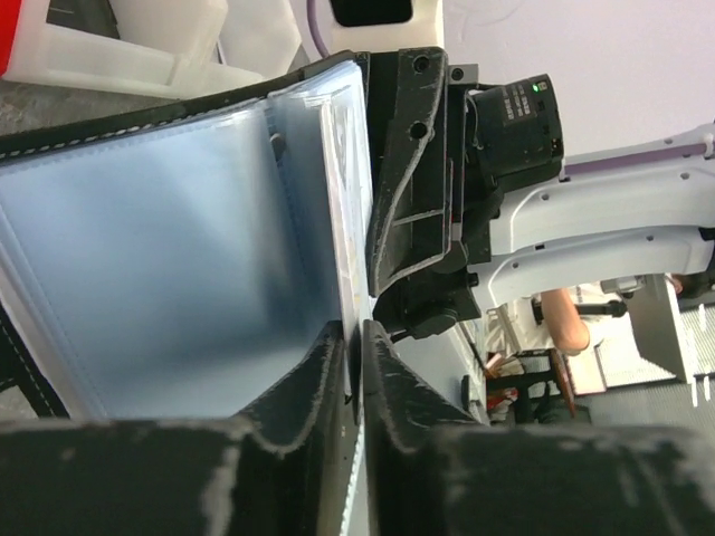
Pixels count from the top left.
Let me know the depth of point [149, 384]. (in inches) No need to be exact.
5
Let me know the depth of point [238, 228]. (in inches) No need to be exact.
5
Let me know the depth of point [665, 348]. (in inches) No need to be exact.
40
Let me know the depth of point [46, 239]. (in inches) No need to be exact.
4
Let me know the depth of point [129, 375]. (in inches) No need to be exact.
5
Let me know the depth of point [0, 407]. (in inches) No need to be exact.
8
